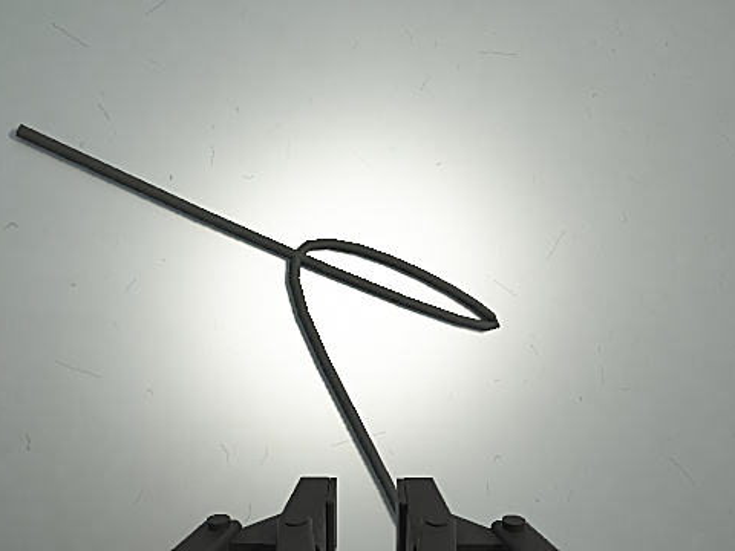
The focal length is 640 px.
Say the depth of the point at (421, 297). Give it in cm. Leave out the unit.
26.7
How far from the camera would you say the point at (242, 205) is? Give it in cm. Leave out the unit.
24.3
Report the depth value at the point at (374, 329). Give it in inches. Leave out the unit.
10.0
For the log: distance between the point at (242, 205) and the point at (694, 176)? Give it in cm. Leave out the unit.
26.2
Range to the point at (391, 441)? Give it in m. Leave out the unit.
0.247
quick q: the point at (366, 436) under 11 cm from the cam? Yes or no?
no
